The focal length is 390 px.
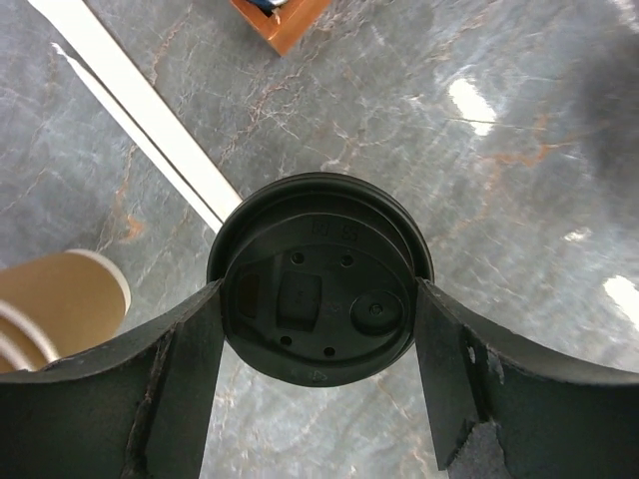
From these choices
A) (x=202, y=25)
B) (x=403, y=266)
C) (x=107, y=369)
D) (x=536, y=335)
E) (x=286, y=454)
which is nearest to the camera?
(x=107, y=369)

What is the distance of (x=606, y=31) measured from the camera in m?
0.213

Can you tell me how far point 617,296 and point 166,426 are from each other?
0.291 meters

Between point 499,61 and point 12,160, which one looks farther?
point 12,160

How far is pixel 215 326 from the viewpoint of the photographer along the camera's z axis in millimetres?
128

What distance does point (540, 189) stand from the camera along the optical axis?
240mm

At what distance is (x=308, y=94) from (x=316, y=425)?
239 mm

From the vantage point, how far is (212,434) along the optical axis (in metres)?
0.305

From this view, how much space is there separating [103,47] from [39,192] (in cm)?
10.1

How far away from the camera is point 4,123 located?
0.765 ft

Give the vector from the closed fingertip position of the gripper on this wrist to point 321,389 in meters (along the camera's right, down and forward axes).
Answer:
(-0.001, 0.092, 0.140)

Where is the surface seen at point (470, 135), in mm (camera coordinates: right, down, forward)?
(86, -63, 231)

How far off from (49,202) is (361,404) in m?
0.256

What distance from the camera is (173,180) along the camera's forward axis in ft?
0.783

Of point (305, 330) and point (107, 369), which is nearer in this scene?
point (107, 369)

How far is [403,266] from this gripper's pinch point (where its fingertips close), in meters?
0.033

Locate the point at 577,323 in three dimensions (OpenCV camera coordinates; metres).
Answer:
(0.175, 0.057, 0.268)

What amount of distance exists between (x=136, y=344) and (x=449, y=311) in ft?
0.261

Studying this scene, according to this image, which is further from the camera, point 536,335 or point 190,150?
point 536,335

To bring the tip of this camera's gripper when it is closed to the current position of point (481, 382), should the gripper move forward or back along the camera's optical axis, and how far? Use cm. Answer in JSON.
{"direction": "back", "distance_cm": 6.4}

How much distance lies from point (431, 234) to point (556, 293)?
97 millimetres

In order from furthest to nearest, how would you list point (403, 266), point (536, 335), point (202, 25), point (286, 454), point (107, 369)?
point (286, 454), point (536, 335), point (202, 25), point (403, 266), point (107, 369)

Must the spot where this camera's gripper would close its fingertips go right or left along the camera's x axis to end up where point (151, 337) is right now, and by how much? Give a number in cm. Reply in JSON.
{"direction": "left", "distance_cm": 3.8}

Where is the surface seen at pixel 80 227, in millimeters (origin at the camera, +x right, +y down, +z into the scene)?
(-160, -9, 253)

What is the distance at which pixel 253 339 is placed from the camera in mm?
146

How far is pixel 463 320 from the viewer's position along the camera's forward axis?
100 mm

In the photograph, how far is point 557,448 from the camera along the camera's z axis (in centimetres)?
6.1
